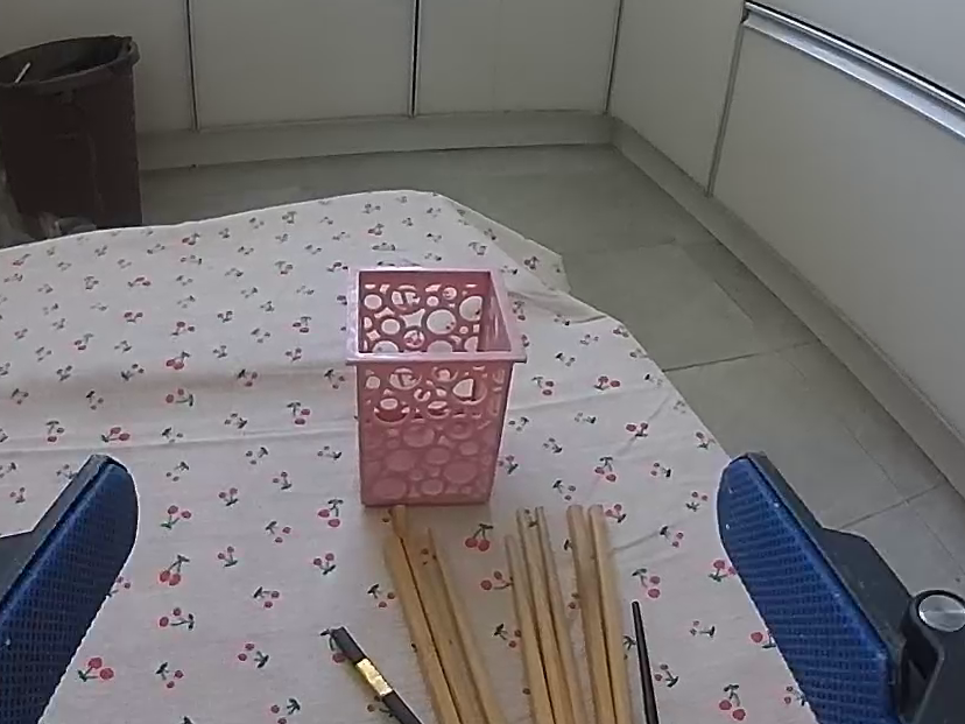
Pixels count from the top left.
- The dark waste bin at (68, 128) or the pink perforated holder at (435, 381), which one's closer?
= pink perforated holder
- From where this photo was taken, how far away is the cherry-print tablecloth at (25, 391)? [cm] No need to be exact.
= 40
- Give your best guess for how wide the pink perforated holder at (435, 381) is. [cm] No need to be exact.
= 7
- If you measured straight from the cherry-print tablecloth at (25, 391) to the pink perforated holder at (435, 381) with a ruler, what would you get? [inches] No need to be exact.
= 11
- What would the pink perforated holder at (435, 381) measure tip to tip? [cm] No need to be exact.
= 12
